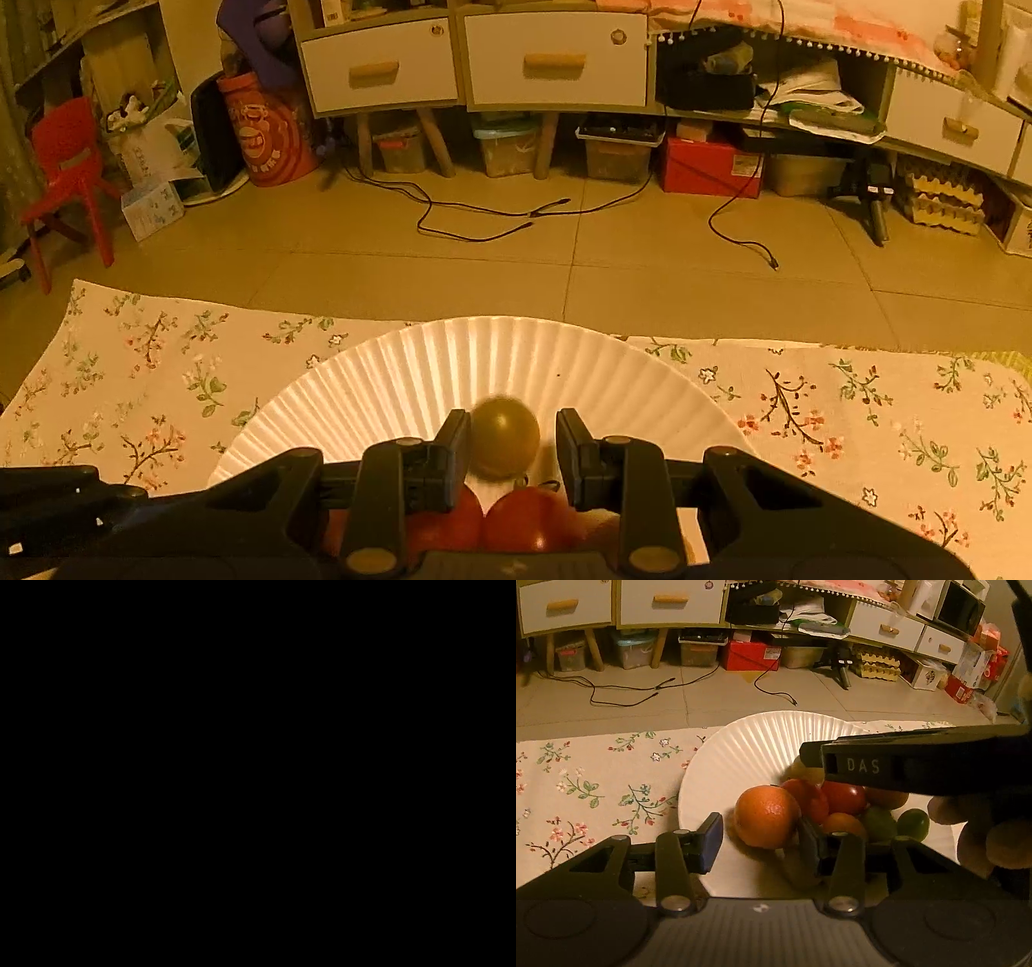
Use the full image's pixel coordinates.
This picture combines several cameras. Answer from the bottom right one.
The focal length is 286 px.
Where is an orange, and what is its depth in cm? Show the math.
Pixel: (765, 817)
Endpoints: (761, 848), (771, 785)
Size in pixels = sqrt((771 - 761)^2 + (848 - 785)^2) = 64 px
True size ≈ 3.7 cm
Depth = focal length * true size / size in pixels = 286 * 3.7 / 64 = 16.5 cm
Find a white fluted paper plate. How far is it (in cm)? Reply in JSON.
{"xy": [739, 745], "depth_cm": 22.2}
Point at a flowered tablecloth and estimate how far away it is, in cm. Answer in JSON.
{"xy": [559, 784], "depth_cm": 19.1}
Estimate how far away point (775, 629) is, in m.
1.00
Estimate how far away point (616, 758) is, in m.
0.23
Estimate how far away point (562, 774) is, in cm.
19.8
